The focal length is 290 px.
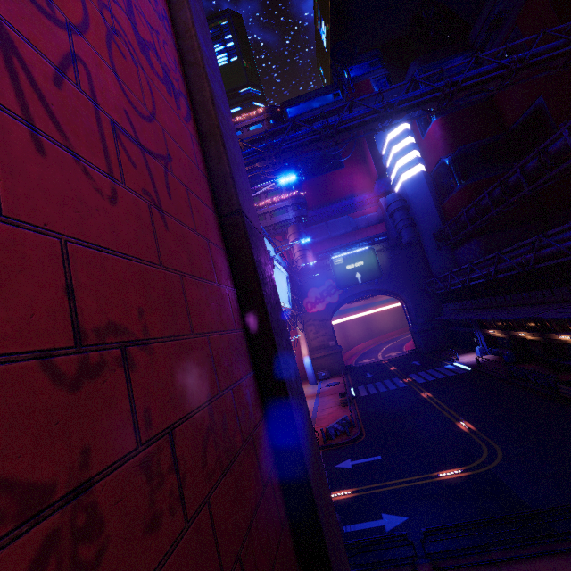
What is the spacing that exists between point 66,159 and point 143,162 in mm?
803

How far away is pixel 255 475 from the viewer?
255 centimetres

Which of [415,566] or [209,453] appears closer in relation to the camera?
[209,453]

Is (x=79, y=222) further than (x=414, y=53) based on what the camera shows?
No

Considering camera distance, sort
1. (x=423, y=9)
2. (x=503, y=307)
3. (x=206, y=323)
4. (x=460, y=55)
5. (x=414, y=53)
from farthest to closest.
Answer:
(x=414, y=53) → (x=423, y=9) → (x=460, y=55) → (x=503, y=307) → (x=206, y=323)

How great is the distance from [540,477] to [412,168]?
146 feet

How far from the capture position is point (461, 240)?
4022 cm

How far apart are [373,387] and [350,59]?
6148cm

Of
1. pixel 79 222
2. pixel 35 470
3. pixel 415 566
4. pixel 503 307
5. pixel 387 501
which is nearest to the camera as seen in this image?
pixel 35 470

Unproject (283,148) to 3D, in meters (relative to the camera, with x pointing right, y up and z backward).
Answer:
(-0.19, 11.68, -24.36)

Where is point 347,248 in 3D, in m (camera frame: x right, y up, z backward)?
(11.02, 6.58, -50.72)

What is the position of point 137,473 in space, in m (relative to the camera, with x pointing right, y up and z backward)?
(-0.67, -0.85, -1.29)

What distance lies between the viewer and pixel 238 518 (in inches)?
80.9

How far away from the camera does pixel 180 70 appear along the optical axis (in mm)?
3887

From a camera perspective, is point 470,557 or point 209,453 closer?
point 209,453

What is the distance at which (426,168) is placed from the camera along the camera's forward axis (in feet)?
147

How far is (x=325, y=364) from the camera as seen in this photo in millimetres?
46188

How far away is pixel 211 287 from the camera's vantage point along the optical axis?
2.77 meters

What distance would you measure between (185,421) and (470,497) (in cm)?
1607

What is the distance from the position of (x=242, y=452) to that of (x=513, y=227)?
44130 mm

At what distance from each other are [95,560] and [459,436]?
21.8m

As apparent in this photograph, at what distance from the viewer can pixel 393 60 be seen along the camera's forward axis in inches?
2768

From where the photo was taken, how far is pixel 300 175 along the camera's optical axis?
58.7m
